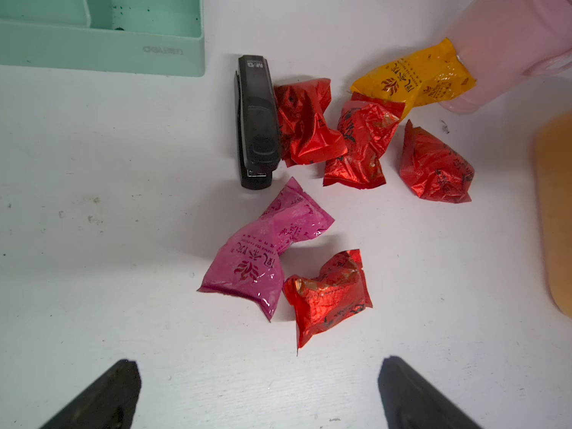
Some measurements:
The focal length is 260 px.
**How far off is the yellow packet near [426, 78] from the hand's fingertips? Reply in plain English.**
The gap from the gripper tips to the yellow packet near [426, 78] is around 270 mm.

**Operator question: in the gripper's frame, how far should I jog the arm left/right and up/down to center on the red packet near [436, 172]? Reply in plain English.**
In the gripper's own frame, pointing the fingers straight at the red packet near [436, 172] calls for a shift of 164 mm to the right and 21 mm up.

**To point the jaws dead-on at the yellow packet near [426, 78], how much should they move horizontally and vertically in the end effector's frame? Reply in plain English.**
In the gripper's own frame, pointing the fingers straight at the yellow packet near [426, 78] calls for a shift of 151 mm to the right and 95 mm up.

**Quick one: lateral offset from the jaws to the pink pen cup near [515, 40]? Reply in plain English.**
Lining my fingers up with the pink pen cup near [515, 40] takes a sideways move of 214 mm to the right.

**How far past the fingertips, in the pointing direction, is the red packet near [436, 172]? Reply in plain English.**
The approach depth from the fingertips to the red packet near [436, 172] is about 172 mm.

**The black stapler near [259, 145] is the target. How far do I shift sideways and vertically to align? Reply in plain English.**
To face the black stapler near [259, 145] head-on, the hand should translate 2 mm to the left and 50 mm up.

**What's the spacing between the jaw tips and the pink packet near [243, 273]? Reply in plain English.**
The pink packet near [243, 273] is located 77 mm from the end effector's fingertips.

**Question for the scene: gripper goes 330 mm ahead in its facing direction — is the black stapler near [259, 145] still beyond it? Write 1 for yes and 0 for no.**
0

